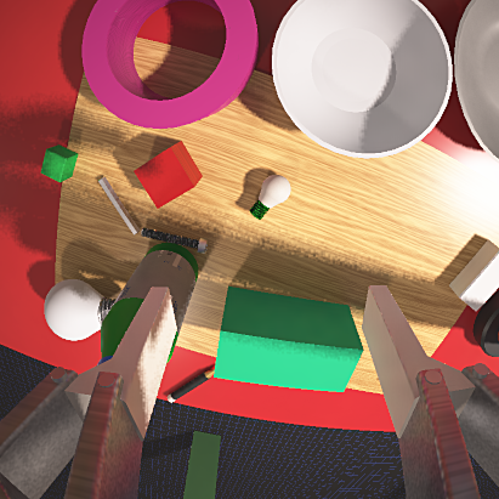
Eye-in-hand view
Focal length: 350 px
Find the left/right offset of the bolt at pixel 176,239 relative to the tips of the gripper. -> Left by 0.074 m
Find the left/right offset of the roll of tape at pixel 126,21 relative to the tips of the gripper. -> Left by 0.093 m
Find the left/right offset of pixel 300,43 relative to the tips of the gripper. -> Right by 0.022 m
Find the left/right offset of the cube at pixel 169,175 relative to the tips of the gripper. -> Left by 0.067 m
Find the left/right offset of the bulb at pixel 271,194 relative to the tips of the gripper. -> Right by 0.002 m
